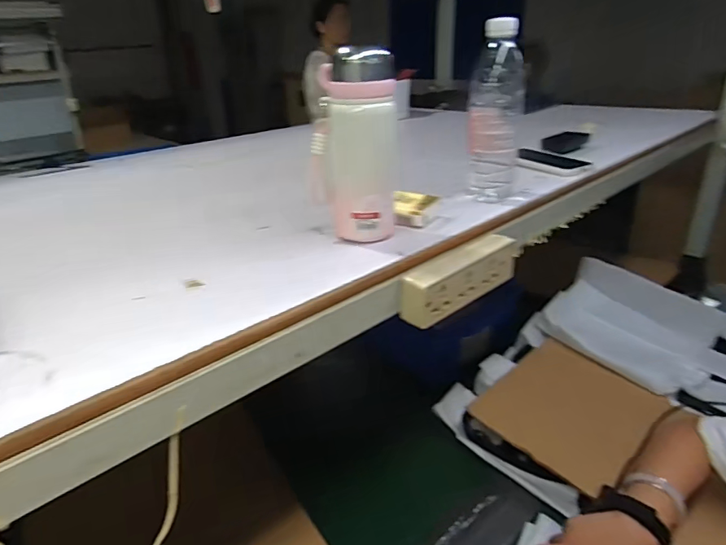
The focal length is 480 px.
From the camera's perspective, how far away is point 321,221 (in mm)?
585

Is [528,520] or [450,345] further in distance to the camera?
[450,345]

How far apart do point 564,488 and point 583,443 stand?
78mm

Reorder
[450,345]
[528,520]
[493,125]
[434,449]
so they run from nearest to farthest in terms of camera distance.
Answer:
[493,125]
[528,520]
[434,449]
[450,345]

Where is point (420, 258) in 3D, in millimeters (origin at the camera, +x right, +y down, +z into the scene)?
(59, -16, 514)

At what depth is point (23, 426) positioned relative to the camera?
28.3 cm

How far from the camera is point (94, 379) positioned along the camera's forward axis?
321 millimetres

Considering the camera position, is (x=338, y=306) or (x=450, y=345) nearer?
(x=338, y=306)

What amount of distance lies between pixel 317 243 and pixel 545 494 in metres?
0.56

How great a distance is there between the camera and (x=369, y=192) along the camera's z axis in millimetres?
514

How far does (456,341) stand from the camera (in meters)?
1.00

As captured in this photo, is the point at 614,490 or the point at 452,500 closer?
the point at 614,490

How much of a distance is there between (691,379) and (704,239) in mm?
684

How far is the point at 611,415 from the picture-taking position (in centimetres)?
77.7

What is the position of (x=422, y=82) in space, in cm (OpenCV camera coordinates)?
(24.8, -80.2, 198.4)

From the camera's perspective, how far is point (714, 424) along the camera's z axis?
2.357ft

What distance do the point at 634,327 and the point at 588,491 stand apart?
42.8 cm

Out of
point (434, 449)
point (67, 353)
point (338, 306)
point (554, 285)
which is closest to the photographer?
point (67, 353)

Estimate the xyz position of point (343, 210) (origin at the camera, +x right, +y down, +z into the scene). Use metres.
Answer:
(-0.022, -0.069, 0.522)

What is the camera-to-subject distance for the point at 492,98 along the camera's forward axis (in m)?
0.61

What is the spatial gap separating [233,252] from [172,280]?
3.29 inches

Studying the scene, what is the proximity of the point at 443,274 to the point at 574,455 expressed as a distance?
19.79 inches

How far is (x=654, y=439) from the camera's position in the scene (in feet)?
2.48
